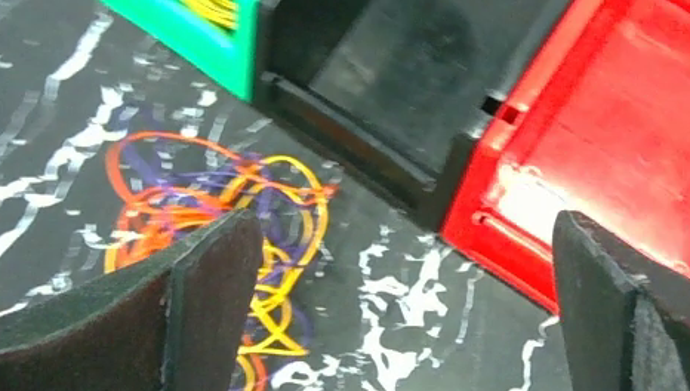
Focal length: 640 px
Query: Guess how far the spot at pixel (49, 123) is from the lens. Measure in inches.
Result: It's 16.1 in away.
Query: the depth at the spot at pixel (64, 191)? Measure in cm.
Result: Estimated at 39.9 cm.
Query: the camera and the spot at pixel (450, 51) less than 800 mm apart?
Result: Yes.
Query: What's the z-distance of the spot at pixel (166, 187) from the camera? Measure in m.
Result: It's about 0.380 m away.
